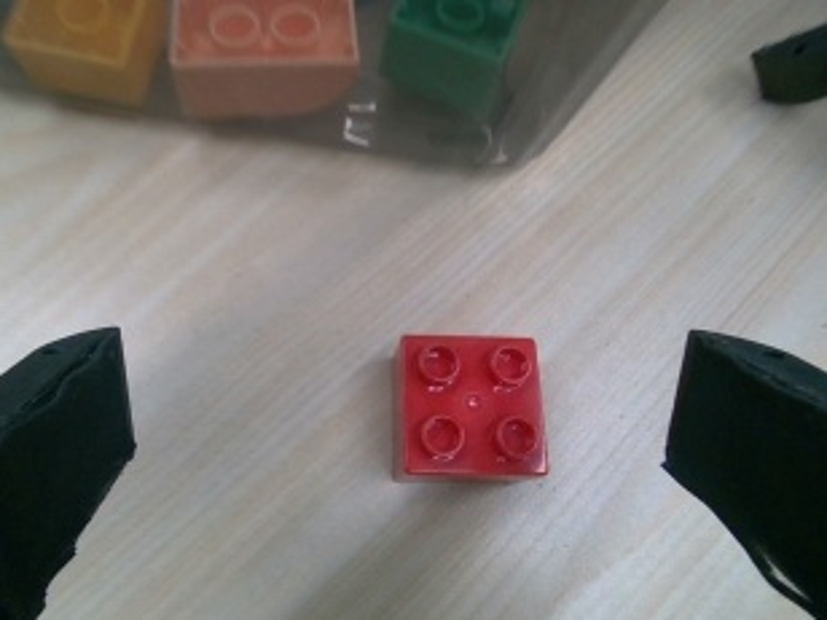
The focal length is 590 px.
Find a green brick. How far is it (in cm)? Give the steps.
Location: (452, 36)
Edges: (387, 31), (507, 60)
Size in the image = √((507 − 387)² + (60 − 31)²) = 123 px
Actual size ≈ 2.7 cm
Depth = focal length × actual size / size in the image = 590 × 2.7 / 123 = 13.0 cm
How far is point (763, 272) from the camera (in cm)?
16.7
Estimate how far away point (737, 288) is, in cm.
16.5
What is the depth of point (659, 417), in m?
0.15
